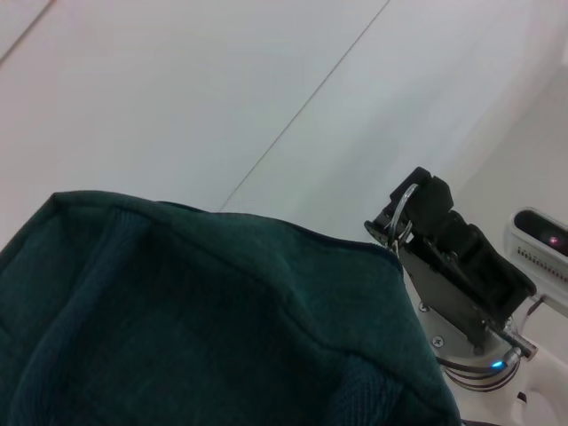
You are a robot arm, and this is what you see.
**What is the depth value of the spot at pixel [483, 25]? No need to be exact. Tell me briefly.**
About 101 centimeters from the camera.

**What is the depth value of the spot at pixel [54, 123]? No need to be exact. Tell me briefly.**
About 46 centimeters from the camera.

**What is the depth value of the spot at pixel [439, 45]? No need to be exact. Tell me briefly.**
About 92 centimeters from the camera.

